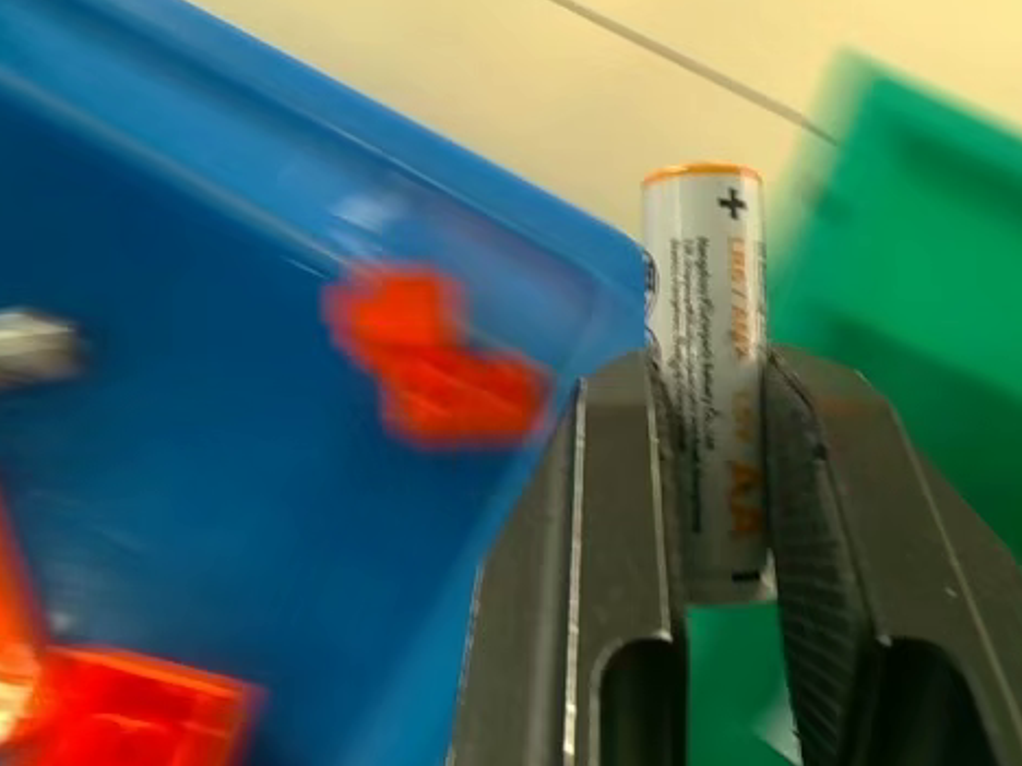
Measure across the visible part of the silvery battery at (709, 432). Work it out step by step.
Real size ≈ 4.5 cm
Endpoints: (700, 164), (716, 602)
Size in pixels = √((716 - 700)² + (602 - 164)²) = 438 px
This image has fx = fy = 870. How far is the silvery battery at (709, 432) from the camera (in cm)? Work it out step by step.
Distance from the camera = focal length · real size / size in pixels = 870 · 4.5 / 438 = 8.9 cm
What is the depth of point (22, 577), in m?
0.173
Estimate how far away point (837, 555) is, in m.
0.063
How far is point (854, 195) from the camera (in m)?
0.167
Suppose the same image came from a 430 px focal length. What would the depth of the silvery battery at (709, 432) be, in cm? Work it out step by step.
Distance from the camera = focal length · real size / size in pixels = 430 · 4.5 / 438 = 4.4 cm
